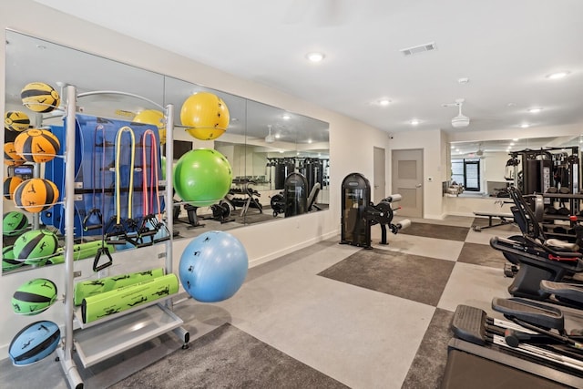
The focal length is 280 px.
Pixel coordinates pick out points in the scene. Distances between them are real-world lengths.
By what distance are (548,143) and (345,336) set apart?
916 cm

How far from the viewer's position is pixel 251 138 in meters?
4.29

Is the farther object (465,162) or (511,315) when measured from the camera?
(465,162)

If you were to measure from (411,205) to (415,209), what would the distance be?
7.0 inches

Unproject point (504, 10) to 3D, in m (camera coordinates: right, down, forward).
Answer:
(1.85, -1.60, 2.41)

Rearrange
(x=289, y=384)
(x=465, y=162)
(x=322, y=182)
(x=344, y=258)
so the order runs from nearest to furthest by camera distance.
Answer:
(x=289, y=384), (x=344, y=258), (x=322, y=182), (x=465, y=162)

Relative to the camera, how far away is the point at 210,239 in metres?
2.33

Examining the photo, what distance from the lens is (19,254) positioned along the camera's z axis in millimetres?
1855

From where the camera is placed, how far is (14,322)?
85.4 inches

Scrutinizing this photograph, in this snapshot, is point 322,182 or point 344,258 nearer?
point 344,258

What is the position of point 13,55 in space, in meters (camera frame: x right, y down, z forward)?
(-2.15, -1.08, 2.14)

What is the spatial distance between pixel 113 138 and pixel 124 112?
2.48 ft

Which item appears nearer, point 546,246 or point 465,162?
point 546,246

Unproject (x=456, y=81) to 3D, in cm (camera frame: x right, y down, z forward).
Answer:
(250, -170, 418)

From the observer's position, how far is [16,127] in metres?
2.12

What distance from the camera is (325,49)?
3117mm

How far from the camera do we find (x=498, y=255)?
4.69m

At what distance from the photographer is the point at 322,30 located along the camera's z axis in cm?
272

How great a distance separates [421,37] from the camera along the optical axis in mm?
2871

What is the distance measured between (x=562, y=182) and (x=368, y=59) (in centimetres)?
539

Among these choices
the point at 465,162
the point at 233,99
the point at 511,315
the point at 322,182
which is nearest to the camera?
the point at 511,315

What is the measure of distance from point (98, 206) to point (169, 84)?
166 cm

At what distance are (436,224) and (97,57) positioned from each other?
7.90m
